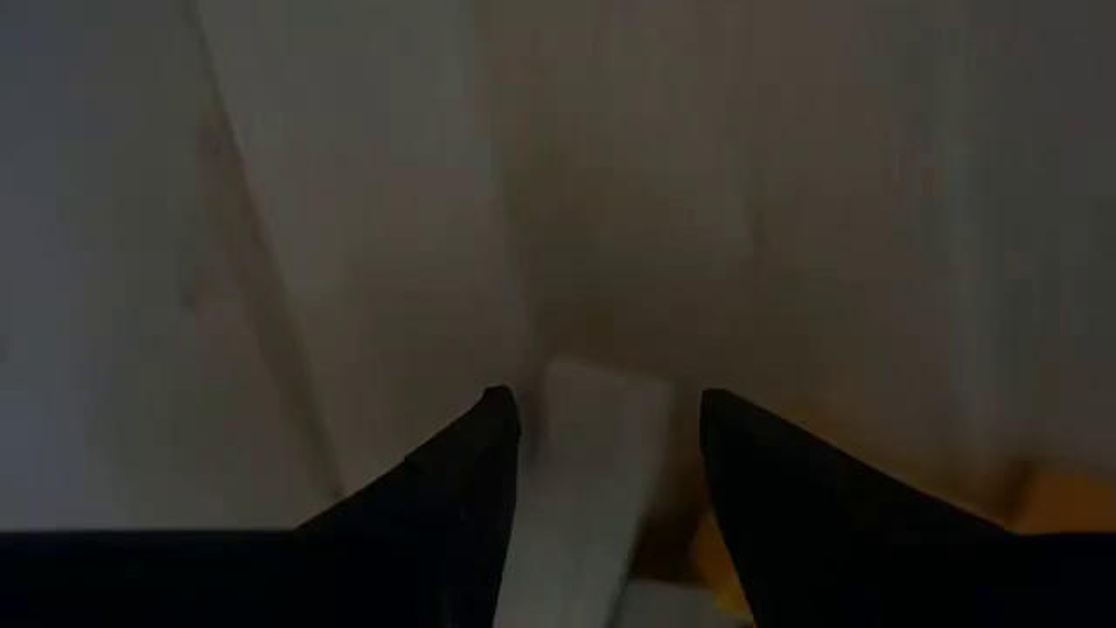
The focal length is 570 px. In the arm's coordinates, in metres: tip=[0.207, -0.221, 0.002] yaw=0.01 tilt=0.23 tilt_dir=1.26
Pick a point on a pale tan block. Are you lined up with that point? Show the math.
Pale tan block: pixel (592, 457)
Spot straight below the gripper: (606, 403)
Error right in the picture ≈ -0.002 m
Error up in the picture ≈ -0.012 m
Picture right, in the arm's axes = (cos(yaw), sin(yaw)) = (cos(0.01), sin(0.01)) = (1.000, 0.010)
Picture up, in the arm's axes = (-sin(yaw), cos(yaw)) = (-0.010, 1.000)
Move = error right * picture right + error up * picture up = -0.002 * (1.000, 0.010) + (-0.012) * (-0.010, 1.000) = (-0.002, -0.012) m
New position = tip + move = (0.207, -0.221) + (-0.002, -0.012) = (0.205, -0.233) m
Distance to move = sqrt((-0.002)^2 + (-0.012)^2) = 0.012 m
Lined up (within 0.02 m)? 0.012 < 0.02, so yes
